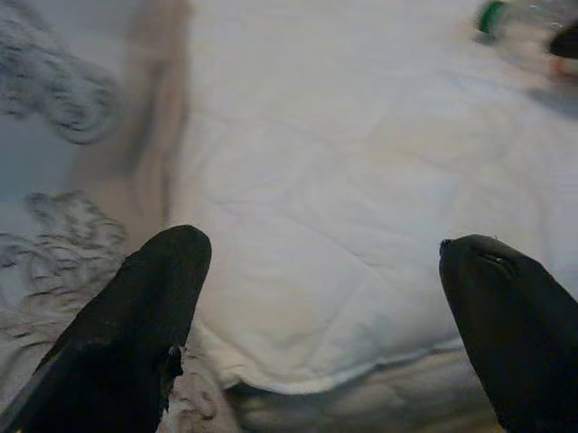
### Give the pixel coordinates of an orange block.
not found

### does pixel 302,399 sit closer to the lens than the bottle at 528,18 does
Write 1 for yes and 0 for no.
1

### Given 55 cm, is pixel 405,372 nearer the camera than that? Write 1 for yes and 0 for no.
1

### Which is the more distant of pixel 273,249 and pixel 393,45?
pixel 393,45

